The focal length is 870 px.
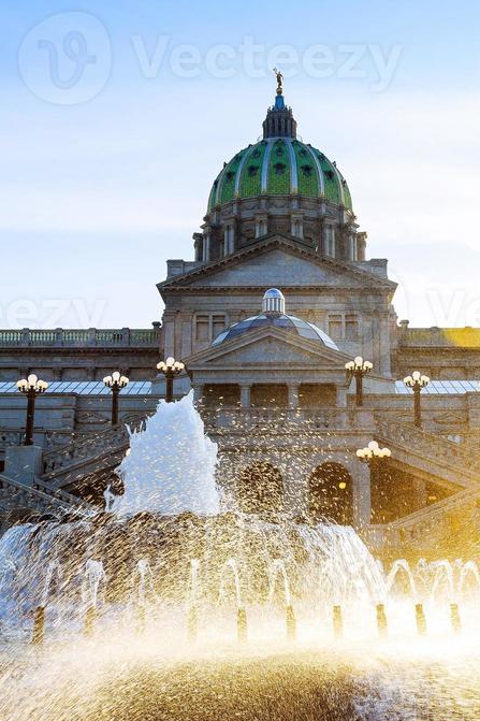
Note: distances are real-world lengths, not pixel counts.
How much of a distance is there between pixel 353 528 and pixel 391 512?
42.8 feet

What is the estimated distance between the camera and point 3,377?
7791cm

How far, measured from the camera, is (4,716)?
44.1 feet

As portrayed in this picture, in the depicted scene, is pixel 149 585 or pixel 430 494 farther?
pixel 430 494

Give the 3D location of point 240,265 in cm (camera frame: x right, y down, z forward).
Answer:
(1, -777, 7123)

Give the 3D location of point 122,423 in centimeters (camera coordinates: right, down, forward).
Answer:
(-553, 300, 4145)

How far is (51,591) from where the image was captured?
22464 mm

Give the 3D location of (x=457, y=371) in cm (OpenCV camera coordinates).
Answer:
(1914, 95, 7573)

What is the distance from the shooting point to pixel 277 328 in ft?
173

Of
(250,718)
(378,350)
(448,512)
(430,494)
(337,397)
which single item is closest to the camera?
(250,718)

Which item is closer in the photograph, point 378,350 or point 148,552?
point 148,552

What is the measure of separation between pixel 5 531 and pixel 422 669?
53.6ft

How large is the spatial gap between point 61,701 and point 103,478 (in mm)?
23856

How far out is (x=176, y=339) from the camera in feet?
230

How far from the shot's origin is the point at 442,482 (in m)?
37.5

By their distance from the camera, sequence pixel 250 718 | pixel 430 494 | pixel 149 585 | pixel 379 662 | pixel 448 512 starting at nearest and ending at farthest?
pixel 250 718 < pixel 379 662 < pixel 149 585 < pixel 448 512 < pixel 430 494

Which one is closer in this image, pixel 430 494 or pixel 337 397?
pixel 430 494

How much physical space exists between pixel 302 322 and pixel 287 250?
1411 cm

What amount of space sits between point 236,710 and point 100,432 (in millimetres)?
27697

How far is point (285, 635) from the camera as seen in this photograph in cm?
1877

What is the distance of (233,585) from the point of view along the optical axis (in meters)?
22.0

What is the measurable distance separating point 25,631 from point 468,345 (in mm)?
63248

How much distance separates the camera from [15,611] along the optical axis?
2165 centimetres
